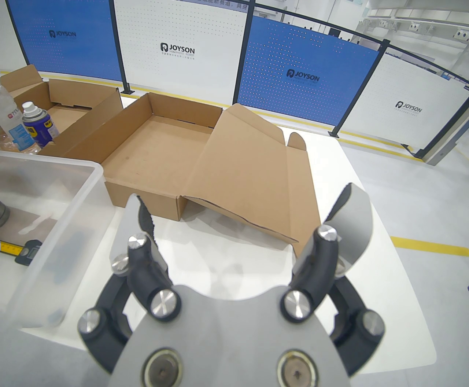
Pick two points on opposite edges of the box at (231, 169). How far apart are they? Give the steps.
Real span ≈ 48.4 cm
Endpoints: (93, 132), (314, 192)
Span in pixels = √((314 − 93)² + (192 − 132)²) = 229 px
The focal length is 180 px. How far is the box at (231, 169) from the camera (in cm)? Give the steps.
Depth = focal length × real span / span in pixels = 180 × 48.4 / 229 = 38.0 cm
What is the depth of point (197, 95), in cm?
237.5
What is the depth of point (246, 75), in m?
2.13
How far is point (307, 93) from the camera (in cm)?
218.3
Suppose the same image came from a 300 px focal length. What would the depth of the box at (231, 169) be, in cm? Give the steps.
Depth = focal length × real span / span in pixels = 300 × 48.4 / 229 = 63.4 cm
